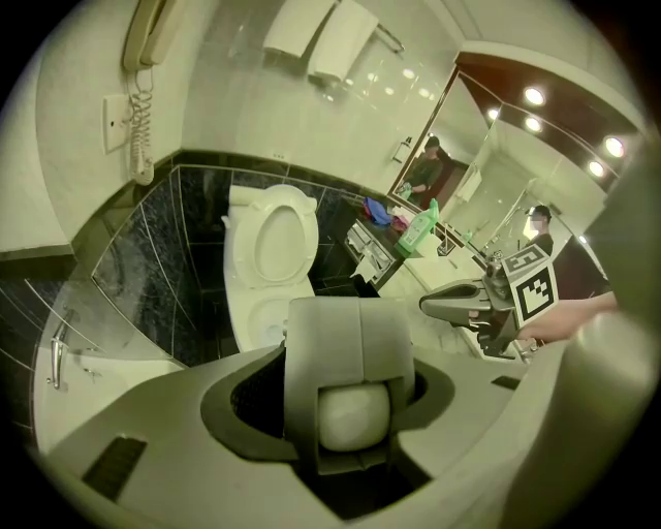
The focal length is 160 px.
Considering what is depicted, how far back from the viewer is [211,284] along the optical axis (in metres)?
0.933

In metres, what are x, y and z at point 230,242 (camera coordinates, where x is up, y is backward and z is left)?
(0.085, -0.584, 0.397)

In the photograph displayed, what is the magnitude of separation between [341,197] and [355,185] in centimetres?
11.4

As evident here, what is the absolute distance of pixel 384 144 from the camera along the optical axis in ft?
2.338

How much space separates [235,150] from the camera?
0.490m

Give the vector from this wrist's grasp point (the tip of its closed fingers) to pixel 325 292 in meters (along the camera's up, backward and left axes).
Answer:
(-0.215, -1.262, 0.019)

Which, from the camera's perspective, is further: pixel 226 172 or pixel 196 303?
pixel 196 303

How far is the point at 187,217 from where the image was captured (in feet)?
1.888

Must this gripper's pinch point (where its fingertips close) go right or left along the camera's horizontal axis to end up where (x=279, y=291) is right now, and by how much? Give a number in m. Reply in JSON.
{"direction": "left", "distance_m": 0.241}

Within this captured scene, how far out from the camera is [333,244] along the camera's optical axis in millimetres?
1165

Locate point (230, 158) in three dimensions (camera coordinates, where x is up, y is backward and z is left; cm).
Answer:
(42.2, -50.3, 38.8)

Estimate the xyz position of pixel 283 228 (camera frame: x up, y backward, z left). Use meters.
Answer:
(0.140, -0.621, 0.179)

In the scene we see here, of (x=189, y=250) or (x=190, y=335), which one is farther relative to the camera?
(x=189, y=250)

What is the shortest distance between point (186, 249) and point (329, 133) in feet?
2.928

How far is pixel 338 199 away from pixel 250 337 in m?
0.833

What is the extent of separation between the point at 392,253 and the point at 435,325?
13.02 inches

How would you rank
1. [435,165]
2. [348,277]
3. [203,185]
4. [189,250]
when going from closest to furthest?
[203,185] < [189,250] < [435,165] < [348,277]

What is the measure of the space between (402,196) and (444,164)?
0.396 metres

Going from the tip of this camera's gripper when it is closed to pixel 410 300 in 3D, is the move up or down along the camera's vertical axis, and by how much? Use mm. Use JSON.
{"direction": "down", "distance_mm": 97}

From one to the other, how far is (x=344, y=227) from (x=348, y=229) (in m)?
0.038

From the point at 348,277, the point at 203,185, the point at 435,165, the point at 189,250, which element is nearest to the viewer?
the point at 203,185

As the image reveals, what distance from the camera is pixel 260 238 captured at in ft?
1.906

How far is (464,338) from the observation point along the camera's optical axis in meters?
0.390

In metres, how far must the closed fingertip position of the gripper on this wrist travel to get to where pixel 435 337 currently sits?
0.584

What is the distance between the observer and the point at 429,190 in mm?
936

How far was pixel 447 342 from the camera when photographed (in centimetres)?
43.9

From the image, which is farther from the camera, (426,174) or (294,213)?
(426,174)
